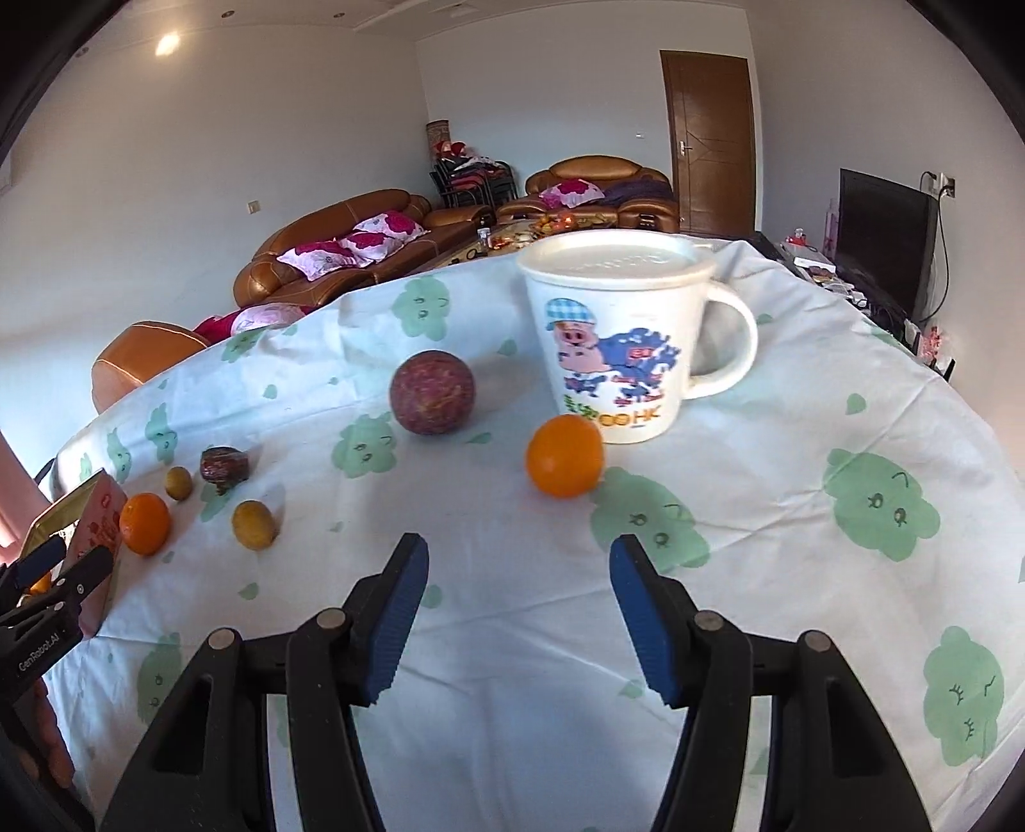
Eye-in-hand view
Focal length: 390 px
Prompt: Jaw opening for the small orange?
1. 2 centimetres
2. 4 centimetres
3. 1 centimetre
Response: 2

Prompt: Could you estimate how far the small orange is from the camera?
1. 35 centimetres
2. 17 centimetres
Response: 2

Prompt: Along the viewing direction, how far away is the mug?
1. 11 centimetres
2. 16 centimetres
3. 8 centimetres
Response: 2

